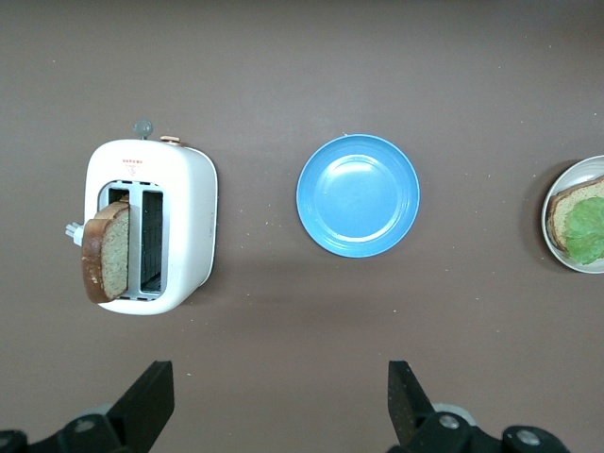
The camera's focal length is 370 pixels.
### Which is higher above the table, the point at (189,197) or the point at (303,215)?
The point at (189,197) is higher.

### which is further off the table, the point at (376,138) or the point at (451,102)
It's the point at (376,138).

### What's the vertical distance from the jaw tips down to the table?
I'd estimate 457 mm.

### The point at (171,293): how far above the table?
Its height is 161 mm.

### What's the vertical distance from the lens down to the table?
It's 612 mm up.

